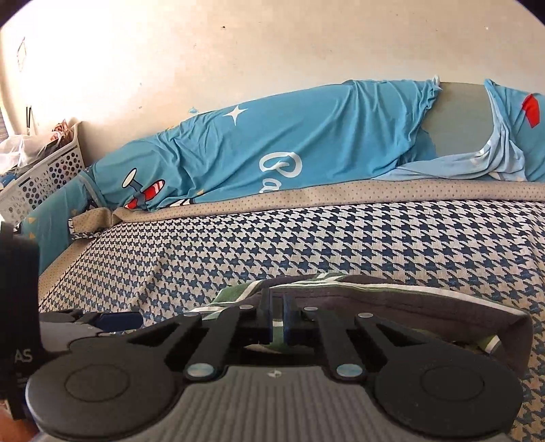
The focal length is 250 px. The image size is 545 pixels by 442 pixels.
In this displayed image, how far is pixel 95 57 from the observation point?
434 millimetres

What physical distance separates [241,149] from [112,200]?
1.382ft

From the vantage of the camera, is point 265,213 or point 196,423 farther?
point 265,213

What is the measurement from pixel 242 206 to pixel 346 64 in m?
0.316

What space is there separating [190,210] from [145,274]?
16.0 centimetres

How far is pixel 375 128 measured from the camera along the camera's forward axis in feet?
1.091

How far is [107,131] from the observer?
0.577 m

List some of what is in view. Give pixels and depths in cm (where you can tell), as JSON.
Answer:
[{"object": "blue printed quilt", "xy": [273, 160], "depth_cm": 40.9}, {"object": "striped garment", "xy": [392, 299]}, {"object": "white perforated basket", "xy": [44, 177]}]

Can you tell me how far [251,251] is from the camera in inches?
13.53

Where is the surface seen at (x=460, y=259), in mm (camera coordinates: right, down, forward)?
(205, 25, 226)

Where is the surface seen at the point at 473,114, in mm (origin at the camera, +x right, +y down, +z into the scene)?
(306, -189, 265)

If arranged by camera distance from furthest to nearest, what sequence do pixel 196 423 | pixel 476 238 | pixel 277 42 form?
1. pixel 277 42
2. pixel 476 238
3. pixel 196 423

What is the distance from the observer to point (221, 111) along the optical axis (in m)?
0.422

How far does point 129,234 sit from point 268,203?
321 millimetres

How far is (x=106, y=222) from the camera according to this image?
57.2 centimetres

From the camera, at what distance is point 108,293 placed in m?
0.356

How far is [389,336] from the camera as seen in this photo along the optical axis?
7.4 centimetres

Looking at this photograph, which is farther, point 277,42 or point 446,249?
point 277,42
